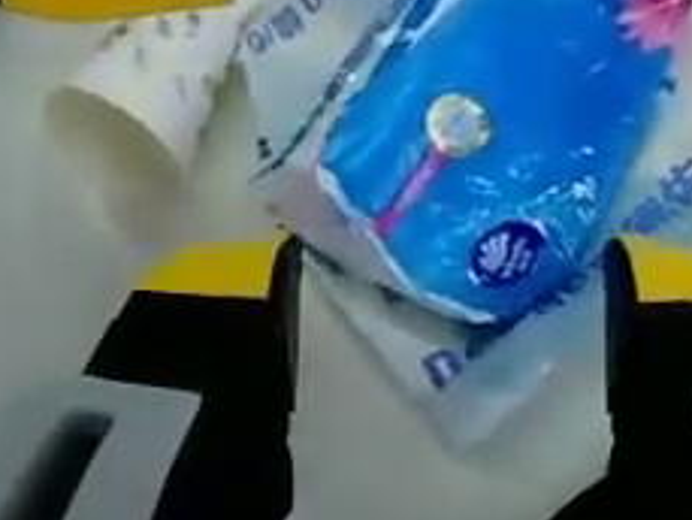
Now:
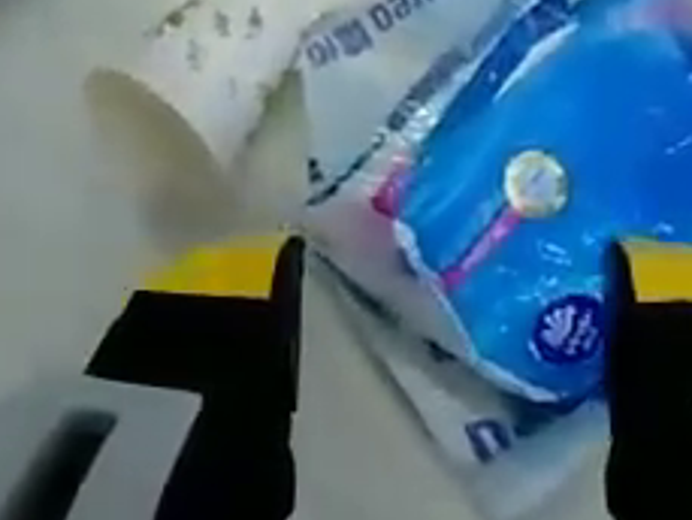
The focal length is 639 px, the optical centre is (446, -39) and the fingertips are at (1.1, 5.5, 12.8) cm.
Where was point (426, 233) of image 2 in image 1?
[351, 178]
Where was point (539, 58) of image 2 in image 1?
[447, 8]
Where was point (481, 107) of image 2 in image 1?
[395, 60]
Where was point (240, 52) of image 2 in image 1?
[183, 51]
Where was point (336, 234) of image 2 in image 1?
[285, 198]
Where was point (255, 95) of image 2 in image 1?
[202, 89]
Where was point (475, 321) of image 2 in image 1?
[415, 257]
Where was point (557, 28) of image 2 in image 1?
out of view
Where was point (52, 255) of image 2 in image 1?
[40, 270]
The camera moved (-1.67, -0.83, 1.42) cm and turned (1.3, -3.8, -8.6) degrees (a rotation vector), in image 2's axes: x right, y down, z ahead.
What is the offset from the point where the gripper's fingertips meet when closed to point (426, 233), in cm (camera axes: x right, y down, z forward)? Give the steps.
In image 1: (351, 178)
Lens distortion: too large to triangulate
Depth ~ 13.6 cm
Right of the camera ~ -0.5 cm
Down from the camera ~ 6.2 cm
Offset = (right, down, depth) - fingertips = (-0.5, 6.2, 13.6) - (1.1, 5.5, 12.8) = (-1.6, 0.7, 0.8) cm
Between the fingers? maybe
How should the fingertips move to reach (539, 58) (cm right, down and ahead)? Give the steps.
In image 1: (447, 8)
Lens distortion: small
With the camera's turn undone = (447, 8) rotated by (-1.3, 3.8, 8.6) degrees = (481, 25)
Parallax in x = 481 - 539 = -58 px
Pixels from centre = 481 - 446 = 35 px
Depth = (focal length * move right - pixels from centre * move ahead) / parallax = (639 * (-1.67) - 35 * 1.42) / (-58) = (-1067.13 - 49.7) / (-58) = -1116.83 / (-58) = 19.3 cm
Right of the camera = (x - centre x) * depth / focal length = (539 - 446) * 19.3 / 639 = 2.8 cm
Down from the camera = (y - centre y) * depth / focal length = (58 - (-39)) * 19.3 / 639 = 2.9 cm
Offset = (right, down, depth) - fingertips = (2.8, 2.9, 19.3) - (1.1, 5.5, 12.8) = (1.7, -2.6, 6.5) cm
Between the fingers? no
